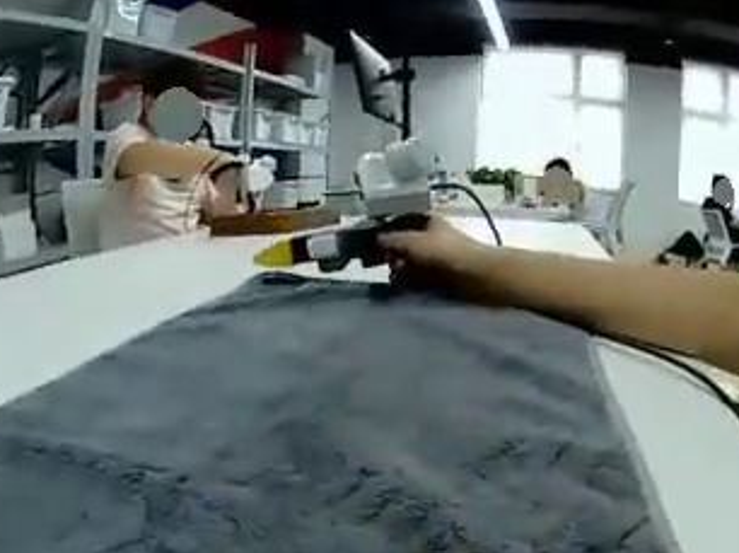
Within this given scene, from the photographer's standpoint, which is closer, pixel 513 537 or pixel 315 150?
pixel 513 537

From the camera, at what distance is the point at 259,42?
4609mm

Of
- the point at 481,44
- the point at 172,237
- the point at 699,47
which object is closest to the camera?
the point at 172,237

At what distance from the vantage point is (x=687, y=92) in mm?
4685

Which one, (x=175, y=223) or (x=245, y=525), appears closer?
(x=245, y=525)

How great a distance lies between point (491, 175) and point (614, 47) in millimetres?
2765

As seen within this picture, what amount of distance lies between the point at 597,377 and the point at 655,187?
558.9cm

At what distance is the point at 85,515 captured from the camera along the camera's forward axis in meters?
0.143

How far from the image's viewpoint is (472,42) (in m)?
5.510

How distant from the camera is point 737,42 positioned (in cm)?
390.5

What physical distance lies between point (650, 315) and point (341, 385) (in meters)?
0.218

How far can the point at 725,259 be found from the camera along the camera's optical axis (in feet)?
12.873

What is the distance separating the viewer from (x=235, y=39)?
440.2cm

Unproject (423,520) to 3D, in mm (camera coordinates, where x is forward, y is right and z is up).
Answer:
(139, 14, -72)

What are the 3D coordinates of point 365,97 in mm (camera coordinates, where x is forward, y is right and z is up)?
(1978, -38, 720)

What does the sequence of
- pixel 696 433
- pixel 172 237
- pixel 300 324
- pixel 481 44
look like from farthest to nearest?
pixel 481 44 → pixel 172 237 → pixel 300 324 → pixel 696 433

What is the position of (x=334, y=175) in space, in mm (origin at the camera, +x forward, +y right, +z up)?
(5412, -397, 1087)

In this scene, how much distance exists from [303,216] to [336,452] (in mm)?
1202

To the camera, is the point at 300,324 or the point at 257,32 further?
the point at 257,32

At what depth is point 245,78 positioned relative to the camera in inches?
141.65

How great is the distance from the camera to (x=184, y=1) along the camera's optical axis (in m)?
3.729

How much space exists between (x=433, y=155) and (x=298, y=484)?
389 millimetres
